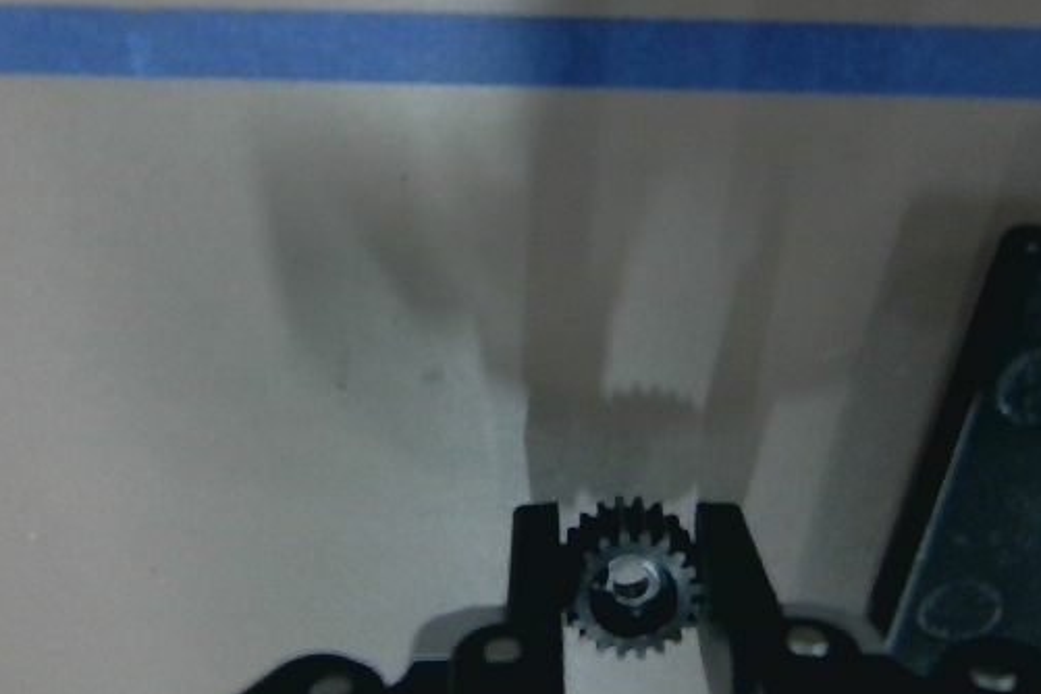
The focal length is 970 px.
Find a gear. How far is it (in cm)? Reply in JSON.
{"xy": [636, 599], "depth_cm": 14.8}
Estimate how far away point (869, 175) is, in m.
0.14
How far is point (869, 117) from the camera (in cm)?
13.8
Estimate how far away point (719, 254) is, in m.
0.15
